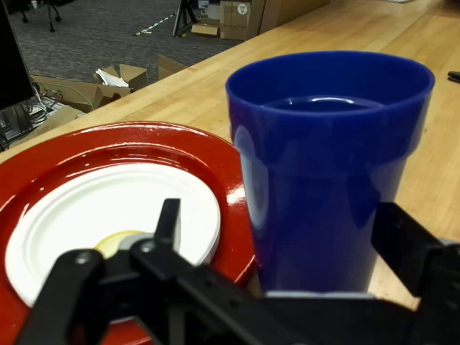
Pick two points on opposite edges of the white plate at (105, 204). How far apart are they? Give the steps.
Actual size ≈ 15.4 cm
Opposite edges: (5, 252), (216, 200)
Size in the image = √((216 − 5)² + (252 − 200)²) = 217 px
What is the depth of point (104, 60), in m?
3.373
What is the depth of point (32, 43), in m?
3.891
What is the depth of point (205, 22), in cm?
430.6
